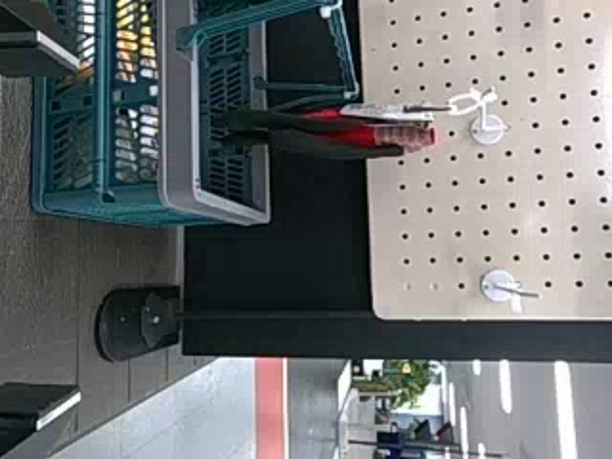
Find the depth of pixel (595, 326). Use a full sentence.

In camera coordinates, pixel (595, 326) has a depth of 50.1 cm.

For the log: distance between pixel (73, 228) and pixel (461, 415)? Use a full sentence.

A string stretched from pixel (73, 228) to pixel (461, 415) would measure 321.4 cm.

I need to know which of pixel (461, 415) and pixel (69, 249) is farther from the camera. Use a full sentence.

For pixel (461, 415) versus pixel (69, 249), the deeper object is pixel (461, 415).

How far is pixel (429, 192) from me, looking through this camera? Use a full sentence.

The camera is separated from pixel (429, 192) by 52.8 cm.

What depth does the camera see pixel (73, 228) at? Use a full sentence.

The camera is separated from pixel (73, 228) by 39.6 cm.

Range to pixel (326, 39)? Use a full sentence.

The estimated depth of pixel (326, 39) from the camera is 59.9 cm.

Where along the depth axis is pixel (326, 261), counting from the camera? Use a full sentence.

The z-distance from the camera to pixel (326, 261) is 56.1 cm.

